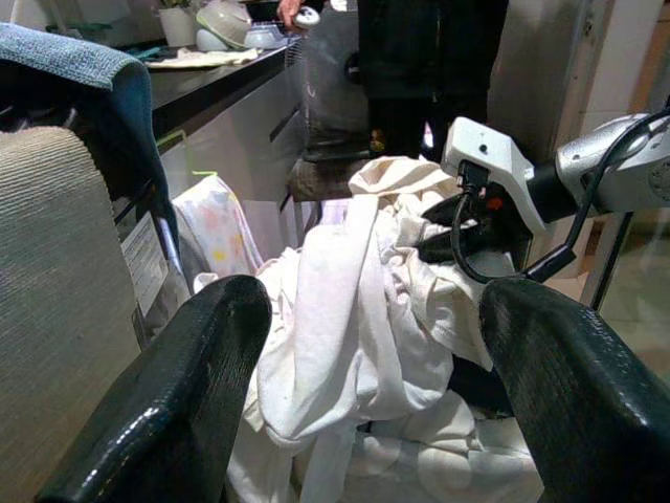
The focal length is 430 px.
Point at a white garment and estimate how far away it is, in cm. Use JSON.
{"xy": [371, 320], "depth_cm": 35.5}
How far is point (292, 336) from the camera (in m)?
0.361
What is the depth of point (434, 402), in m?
0.383
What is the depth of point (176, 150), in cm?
73.6
